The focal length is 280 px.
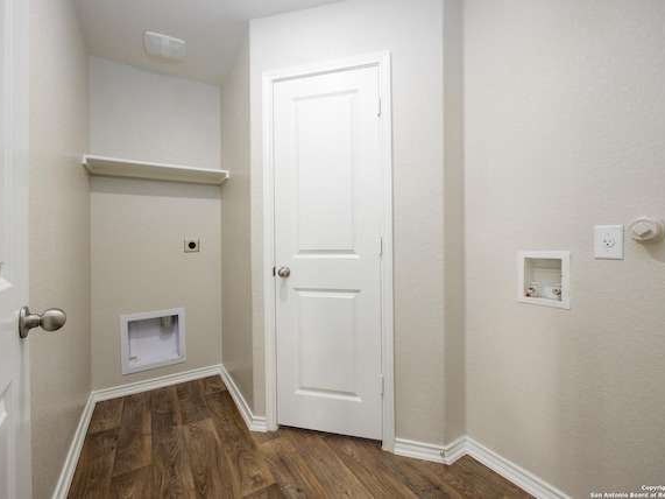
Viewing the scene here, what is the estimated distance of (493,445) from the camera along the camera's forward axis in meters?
1.43

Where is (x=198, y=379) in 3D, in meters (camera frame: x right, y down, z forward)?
(-1.10, 1.06, 2.24)

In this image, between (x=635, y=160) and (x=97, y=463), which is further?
(x=97, y=463)

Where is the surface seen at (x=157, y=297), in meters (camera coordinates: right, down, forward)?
(-1.36, 0.37, 2.12)

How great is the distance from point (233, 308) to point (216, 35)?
183 centimetres

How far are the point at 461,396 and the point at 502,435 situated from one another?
0.22 metres

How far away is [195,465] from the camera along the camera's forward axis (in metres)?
1.36

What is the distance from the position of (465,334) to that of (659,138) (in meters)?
1.04

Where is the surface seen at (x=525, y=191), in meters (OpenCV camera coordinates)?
(0.85, -0.26, 1.31)

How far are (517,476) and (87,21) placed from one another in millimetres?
3338

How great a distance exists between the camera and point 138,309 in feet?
6.72

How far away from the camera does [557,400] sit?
122cm

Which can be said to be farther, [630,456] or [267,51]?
[267,51]

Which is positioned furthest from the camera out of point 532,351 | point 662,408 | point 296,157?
point 296,157

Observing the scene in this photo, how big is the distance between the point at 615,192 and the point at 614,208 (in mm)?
54

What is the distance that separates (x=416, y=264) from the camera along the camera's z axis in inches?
57.4

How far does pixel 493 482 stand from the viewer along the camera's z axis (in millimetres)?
1333

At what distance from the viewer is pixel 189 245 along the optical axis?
223cm

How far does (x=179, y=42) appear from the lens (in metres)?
1.83

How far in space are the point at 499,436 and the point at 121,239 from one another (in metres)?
2.60

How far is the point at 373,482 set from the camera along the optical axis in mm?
1299

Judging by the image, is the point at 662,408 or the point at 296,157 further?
the point at 296,157

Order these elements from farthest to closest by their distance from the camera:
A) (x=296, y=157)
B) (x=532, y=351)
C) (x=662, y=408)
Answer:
(x=296, y=157) → (x=532, y=351) → (x=662, y=408)
